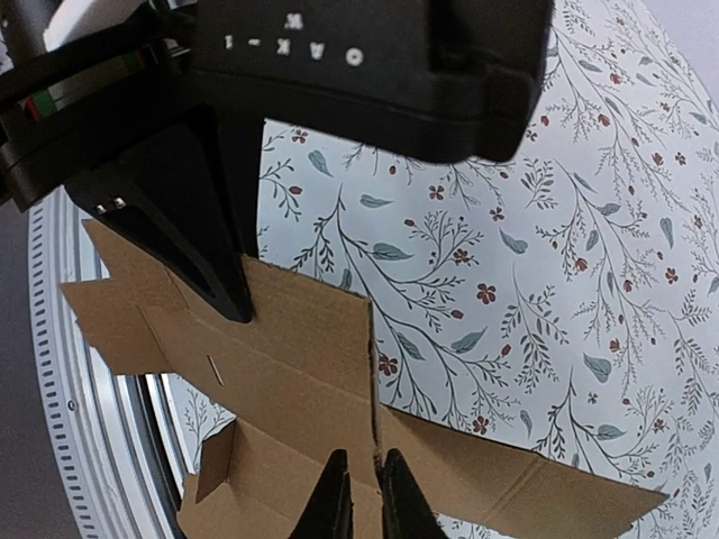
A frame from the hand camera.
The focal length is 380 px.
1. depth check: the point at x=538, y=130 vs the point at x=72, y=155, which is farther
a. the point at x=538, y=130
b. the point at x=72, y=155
a.
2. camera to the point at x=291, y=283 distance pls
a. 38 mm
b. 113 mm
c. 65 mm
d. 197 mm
b.
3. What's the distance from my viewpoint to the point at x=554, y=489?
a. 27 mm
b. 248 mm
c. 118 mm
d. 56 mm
c.
